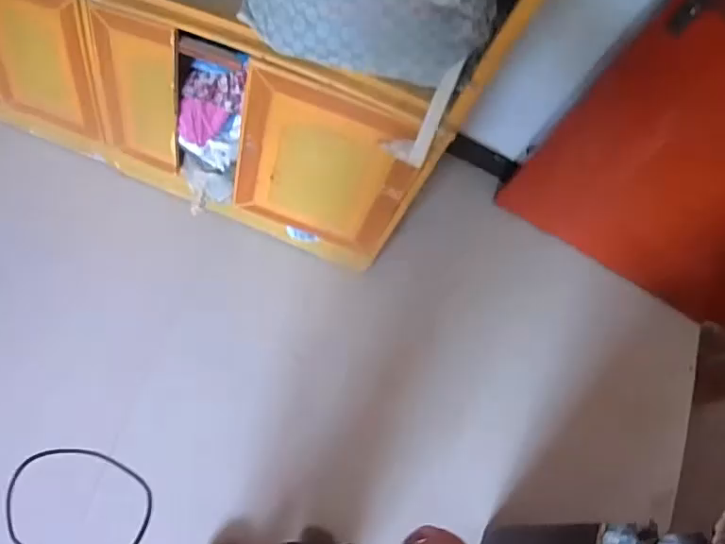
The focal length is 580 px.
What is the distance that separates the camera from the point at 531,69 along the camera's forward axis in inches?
64.99

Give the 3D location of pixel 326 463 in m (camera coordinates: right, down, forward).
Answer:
(-0.100, 0.508, 1.495)

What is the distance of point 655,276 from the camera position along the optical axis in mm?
1740

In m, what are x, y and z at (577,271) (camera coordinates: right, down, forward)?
(0.691, -0.014, 1.793)

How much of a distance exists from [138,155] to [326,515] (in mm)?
1042

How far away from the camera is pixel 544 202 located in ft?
5.604

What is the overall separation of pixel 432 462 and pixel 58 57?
144.3 cm

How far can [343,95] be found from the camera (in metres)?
1.017

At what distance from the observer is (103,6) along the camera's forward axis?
3.195 feet

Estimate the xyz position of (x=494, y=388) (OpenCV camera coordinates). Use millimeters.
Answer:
(390, 339, 1660)

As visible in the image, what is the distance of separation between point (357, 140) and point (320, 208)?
0.279 meters

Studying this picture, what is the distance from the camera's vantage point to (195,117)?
49.63 inches

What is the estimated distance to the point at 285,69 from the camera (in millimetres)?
998

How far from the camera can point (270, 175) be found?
1276 millimetres

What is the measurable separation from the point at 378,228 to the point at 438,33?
0.543 meters

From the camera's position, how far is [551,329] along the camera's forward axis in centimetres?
173.6
